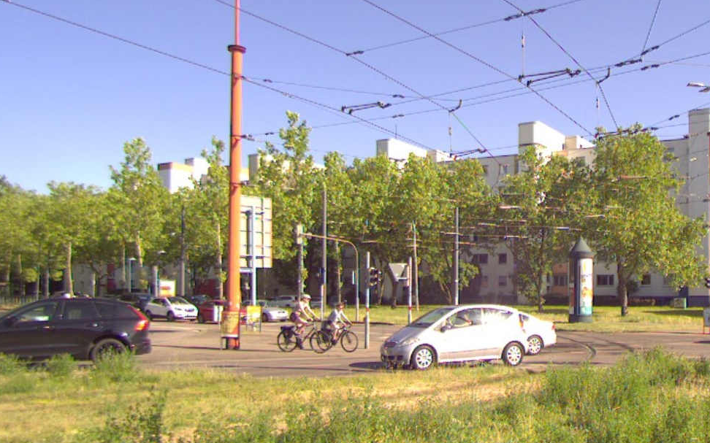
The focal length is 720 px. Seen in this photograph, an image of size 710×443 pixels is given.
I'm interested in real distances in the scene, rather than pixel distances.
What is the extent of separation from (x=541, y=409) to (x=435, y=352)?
8843mm

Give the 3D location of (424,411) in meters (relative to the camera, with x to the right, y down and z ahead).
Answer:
(0.77, 2.03, 7.89)

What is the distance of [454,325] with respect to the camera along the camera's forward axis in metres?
17.9

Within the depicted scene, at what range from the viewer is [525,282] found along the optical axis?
248ft

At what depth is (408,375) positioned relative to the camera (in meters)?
13.0

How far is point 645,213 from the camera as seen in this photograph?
177 feet

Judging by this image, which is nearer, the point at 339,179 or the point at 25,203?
the point at 339,179

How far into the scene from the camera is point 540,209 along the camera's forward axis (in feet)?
194

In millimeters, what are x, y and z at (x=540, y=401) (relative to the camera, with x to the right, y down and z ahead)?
(2353, 2202, 8793)

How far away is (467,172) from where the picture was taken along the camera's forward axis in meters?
65.1

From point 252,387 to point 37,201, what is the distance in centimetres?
6602

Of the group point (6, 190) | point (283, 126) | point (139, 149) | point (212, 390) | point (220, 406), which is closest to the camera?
point (220, 406)

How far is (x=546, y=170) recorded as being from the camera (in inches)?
2313

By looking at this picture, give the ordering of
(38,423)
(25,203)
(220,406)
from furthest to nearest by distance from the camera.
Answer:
(25,203)
(220,406)
(38,423)

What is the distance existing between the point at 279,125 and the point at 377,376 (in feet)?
136

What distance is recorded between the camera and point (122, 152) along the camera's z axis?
65.4 metres

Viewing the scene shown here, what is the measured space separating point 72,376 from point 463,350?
8780 mm

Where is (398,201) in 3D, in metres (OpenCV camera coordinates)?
(3.74, -1.64, 60.24)

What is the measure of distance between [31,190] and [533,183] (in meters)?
45.6

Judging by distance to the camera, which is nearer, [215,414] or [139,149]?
[215,414]

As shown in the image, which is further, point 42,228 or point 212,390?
point 42,228

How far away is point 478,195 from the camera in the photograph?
2423 inches

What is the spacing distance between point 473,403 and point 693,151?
72.6 metres
